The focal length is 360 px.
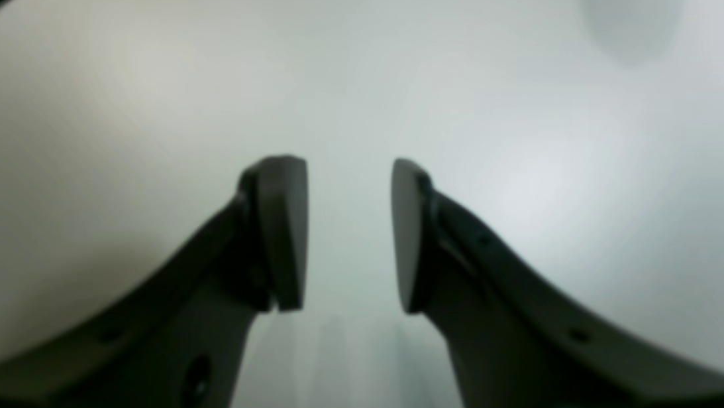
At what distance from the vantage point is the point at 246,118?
18.7 cm

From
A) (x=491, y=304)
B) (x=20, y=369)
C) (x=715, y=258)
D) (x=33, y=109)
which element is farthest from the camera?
(x=715, y=258)

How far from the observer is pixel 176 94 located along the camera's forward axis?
0.18 m

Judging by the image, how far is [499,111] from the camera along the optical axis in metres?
0.21

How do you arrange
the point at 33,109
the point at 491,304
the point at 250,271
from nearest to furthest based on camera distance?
1. the point at 491,304
2. the point at 250,271
3. the point at 33,109

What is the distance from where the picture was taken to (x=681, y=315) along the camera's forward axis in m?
0.21

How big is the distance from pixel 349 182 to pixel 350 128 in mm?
30

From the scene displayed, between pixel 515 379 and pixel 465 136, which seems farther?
pixel 465 136

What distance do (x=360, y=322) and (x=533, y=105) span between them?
0.16 m

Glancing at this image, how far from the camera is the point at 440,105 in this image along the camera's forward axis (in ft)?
0.68

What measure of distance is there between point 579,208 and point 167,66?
0.777 ft

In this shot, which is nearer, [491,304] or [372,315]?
[491,304]

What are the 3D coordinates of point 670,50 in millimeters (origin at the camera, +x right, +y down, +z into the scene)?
(198, -98, 240)

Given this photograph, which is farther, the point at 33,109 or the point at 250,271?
the point at 33,109

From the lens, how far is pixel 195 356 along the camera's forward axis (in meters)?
0.07

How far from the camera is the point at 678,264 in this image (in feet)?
0.71

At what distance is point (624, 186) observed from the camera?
21.7 cm

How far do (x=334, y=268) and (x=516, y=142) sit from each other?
12.5 cm

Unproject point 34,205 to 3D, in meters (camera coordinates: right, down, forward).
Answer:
(-0.155, 0.001, 0.164)

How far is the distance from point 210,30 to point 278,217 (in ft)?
0.52

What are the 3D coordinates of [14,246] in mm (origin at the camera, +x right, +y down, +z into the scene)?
(-161, 20, 160)

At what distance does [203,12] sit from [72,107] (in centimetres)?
8.3

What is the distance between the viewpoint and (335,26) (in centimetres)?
20.4
